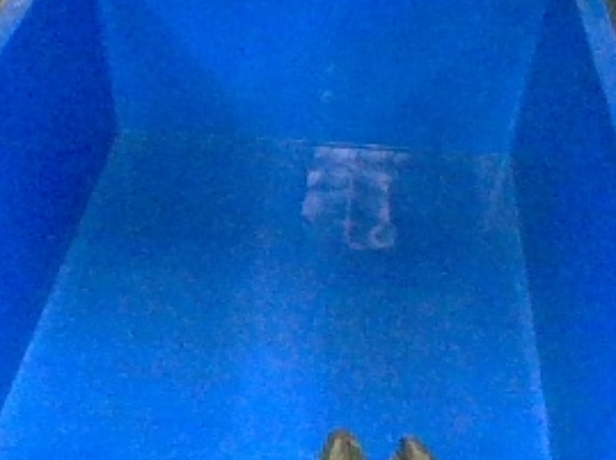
What's the camera depth reading for the spot at pixel x=362, y=367?
1: 33.4in
2: 51.3in
3: 21.8in
Answer: 3: 21.8in
Can you tell how far the spot at pixel x=569, y=3 is from the camera?
1: 24.2in
2: 48.5in
Answer: 1: 24.2in
Tell me the distance from the viewpoint to the spot at pixel x=413, y=381.
1: 33.9in
2: 21.5in
3: 84.8in
4: 53.6in
Answer: 2: 21.5in
Who's farther from the camera here, the spot at pixel x=472, y=406 or the spot at pixel x=390, y=227?
1: the spot at pixel x=390, y=227
2: the spot at pixel x=472, y=406
Answer: 1: the spot at pixel x=390, y=227
At what distance from the camera does the spot at pixel x=264, y=168 appear?
1: 15.1in
2: 28.8in
3: 104.0in
4: 54.7in
Answer: 2: 28.8in
Let me know the depth of the spot at pixel x=472, y=335.
1: 100.8in
2: 22.8in
3: 47.9in
4: 10.8in
Answer: 2: 22.8in
